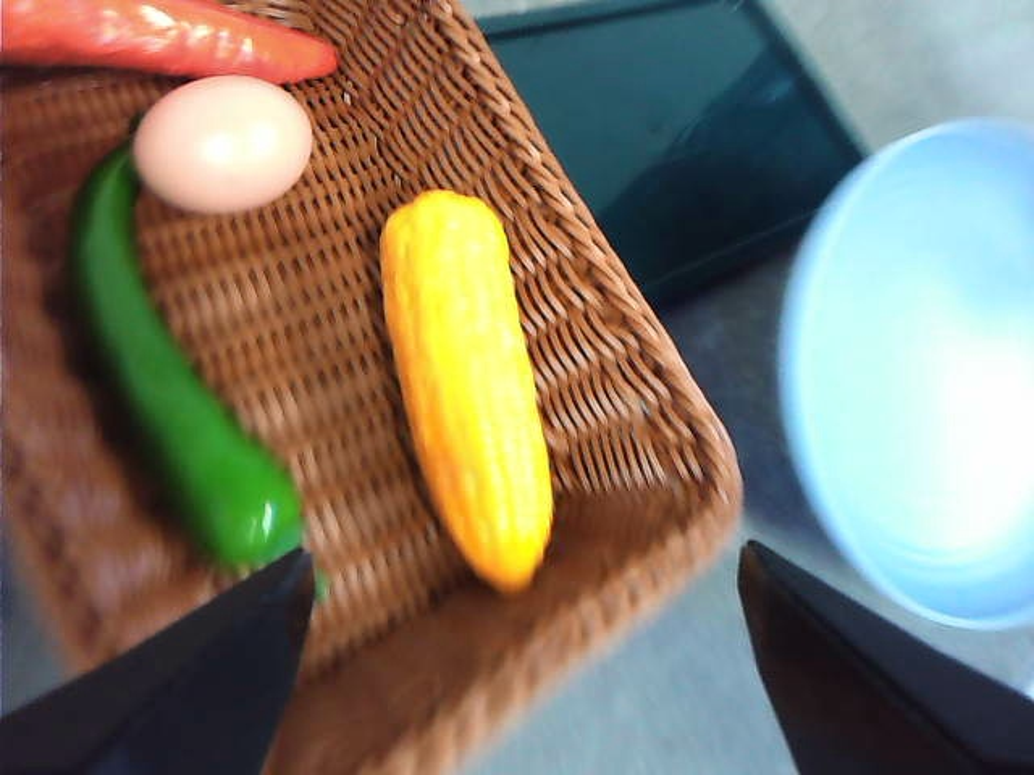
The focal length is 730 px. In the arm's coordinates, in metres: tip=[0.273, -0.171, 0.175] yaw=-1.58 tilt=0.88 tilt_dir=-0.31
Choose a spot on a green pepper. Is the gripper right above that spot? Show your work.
Green pepper: pixel (170, 404)
Where the gripper would land: (402, 652)
Error right in the image ≈ -0.076 m
Error up in the image ≈ 0.063 m
Image right, in the arm's axes = (cos(yaw), sin(yaw)) = (cos(-1.58), sin(-1.58)) = (-0.009, -1.000)
Image up, in the arm's axes = (-sin(yaw), cos(yaw)) = (1.000, -0.009)
Move = error right · image right + error up · image up = -0.076 · (-0.009, -1.000) + 0.063 · (1.000, -0.009) = (0.064, 0.075) m
Goal = tip + move = (0.273, -0.171) + (0.064, 0.075) = (0.337, -0.096) m
Distance to move = √(0.064² + 0.075²) = 0.099 m
Lined up (within 0.02 m)? 0.099 ≥ 0.02, so no
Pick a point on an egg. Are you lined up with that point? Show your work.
Egg: pixel (225, 144)
Where the gripper would land: (402, 652)
Error right in the image ≈ -0.076 m
Error up in the image ≈ 0.156 m
Image right, in the arm's axes = (cos(yaw), sin(yaw)) = (cos(-1.58), sin(-1.58)) = (-0.009, -1.000)
Image up, in the arm's axes = (-sin(yaw), cos(yaw)) = (1.000, -0.009)
Move = error right · image right + error up · image up = -0.076 · (-0.009, -1.000) + 0.156 · (1.000, -0.009) = (0.157, 0.075) m
Goal = tip + move = (0.273, -0.171) + (0.157, 0.075) = (0.430, -0.096) m
Distance to move = √(0.157² + 0.075²) = 0.174 m
Lined up (within 0.02 m)? 0.174 ≥ 0.02, so no
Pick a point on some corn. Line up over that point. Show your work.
Corn: pixel (464, 407)
Where the gripper would land: (402, 652)
Error right in the image ≈ 0.009 m
Error up in the image ≈ 0.073 m
Image right, in the arm's axes = (cos(yaw), sin(yaw)) = (cos(-1.58), sin(-1.58)) = (-0.009, -1.000)
Image up, in the arm's axes = (-sin(yaw), cos(yaw)) = (1.000, -0.009)
Move = error right · image right + error up · image up = 0.009 · (-0.009, -1.000) + 0.073 · (1.000, -0.009) = (0.073, -0.010) m
Goal = tip + move = (0.273, -0.171) + (0.073, -0.010) = (0.346, -0.181) m
Distance to move = √(0.073² + (-0.010)²) = 0.074 m
Lined up before the move (within 0.02 m)? 0.074 ≥ 0.02, so no
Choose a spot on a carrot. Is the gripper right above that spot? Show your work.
Carrot: pixel (163, 37)
Where the gripper would land: (402, 652)
Error right in the image ≈ -0.103 m
Error up in the image ≈ 0.193 m
Image right, in the arm's axes = (cos(yaw), sin(yaw)) = (cos(-1.58), sin(-1.58)) = (-0.009, -1.000)
Image up, in the arm's axes = (-sin(yaw), cos(yaw)) = (1.000, -0.009)
Move = error right · image right + error up · image up = -0.103 · (-0.009, -1.000) + 0.193 · (1.000, -0.009) = (0.194, 0.101) m
Goal = tip + move = (0.273, -0.171) + (0.194, 0.101) = (0.467, -0.070) m
Distance to move = √(0.194² + 0.101²) = 0.219 m
Lined up (within 0.02 m)? 0.219 ≥ 0.02, so no
